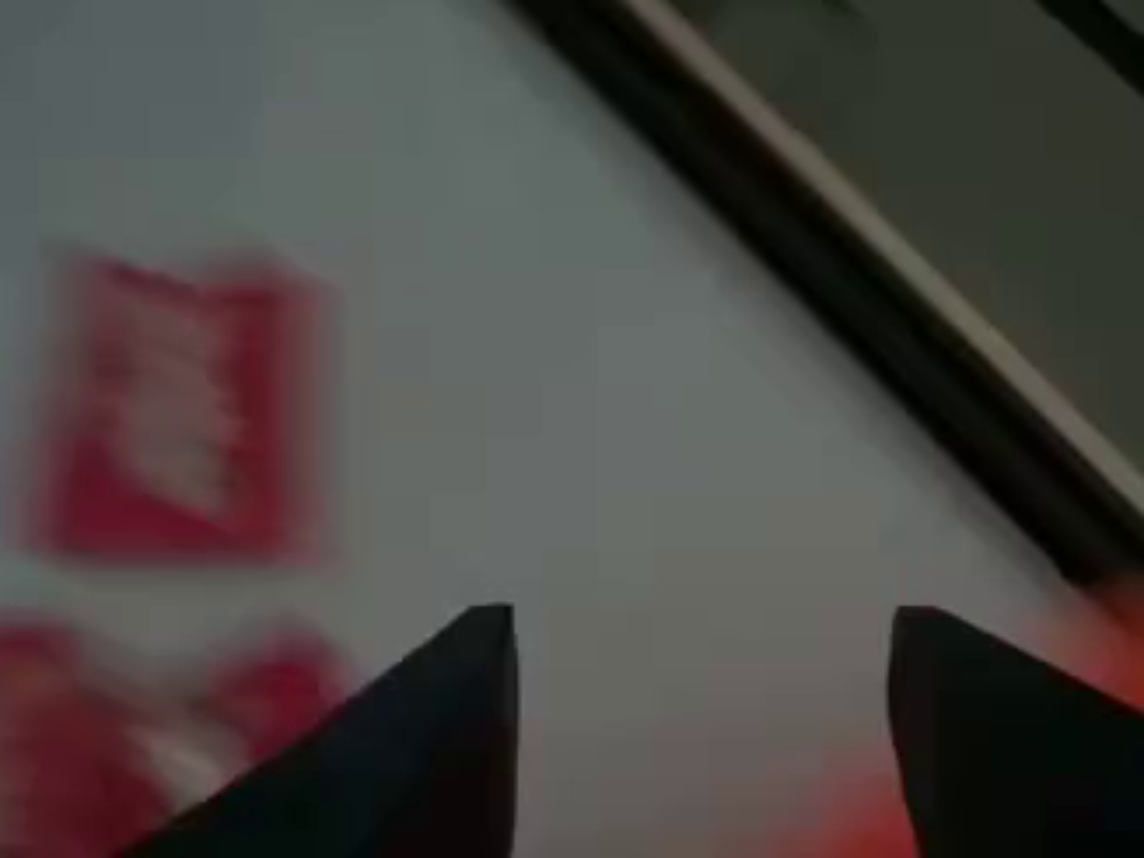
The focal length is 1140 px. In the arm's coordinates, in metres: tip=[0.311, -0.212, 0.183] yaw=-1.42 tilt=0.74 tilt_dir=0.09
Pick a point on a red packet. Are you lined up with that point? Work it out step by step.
Red packet: at (173, 457)
Where the gripper would land, going straight down: (612, 815)
Offset right in the image: about -0.121 m
Offset up in the image: about 0.092 m
Image right, in the arm's axes = (cos(yaw), sin(yaw)) = (cos(-1.42), sin(-1.42)) = (0.150, -0.989)
Image up, in the arm's axes = (-sin(yaw), cos(yaw)) = (0.989, 0.150)
Move = offset right * image right + offset up * image up = -0.121 * (0.150, -0.989) + 0.092 * (0.989, 0.150) = (0.073, 0.133) m
Goal = tip + move = (0.311, -0.212) + (0.073, 0.133) = (0.384, -0.079) m
Length of the move = sqrt(0.073^2 + 0.133^2) = 0.152 m
Lined up (within 0.02 m)? 0.152 >= 0.02, so no
